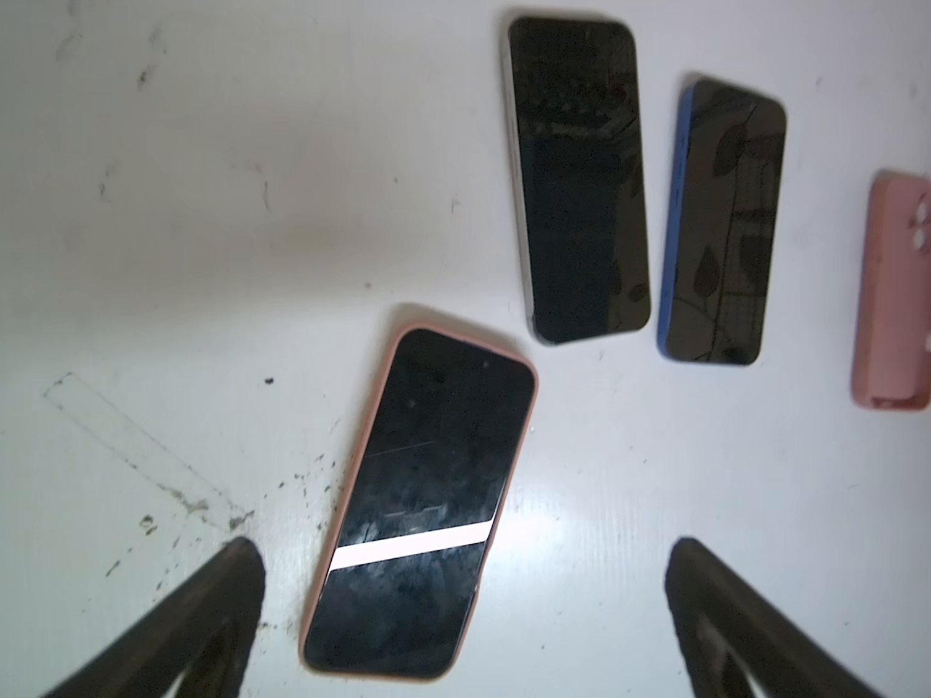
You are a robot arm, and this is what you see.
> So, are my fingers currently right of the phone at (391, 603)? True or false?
True
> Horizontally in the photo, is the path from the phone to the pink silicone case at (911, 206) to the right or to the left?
right
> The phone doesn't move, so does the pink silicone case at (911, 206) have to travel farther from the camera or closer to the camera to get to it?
closer
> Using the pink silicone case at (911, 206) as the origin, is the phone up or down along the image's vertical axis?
down
